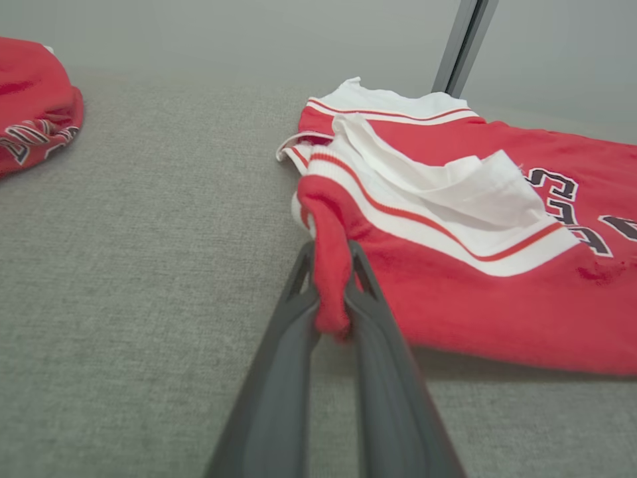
What's the z-distance of the spot at pixel column 85, row 145 from the camera?
A) 32.7 cm
B) 22.4 cm
B)

For this image, determine the depth of the spot at pixel column 135, row 223.
A) 5.2 cm
B) 2.8 cm
C) 17.7 cm
D) 9.6 cm
C)

How far back from the lens is the spot at pixel column 214, row 236?
A) 8.2 cm
B) 37.2 cm
C) 17.5 cm
D) 3.9 cm
C)

Between the spot at pixel column 18, row 397 and the spot at pixel column 259, row 38, which is nearer the lens?
A) the spot at pixel column 259, row 38
B) the spot at pixel column 18, row 397
B)

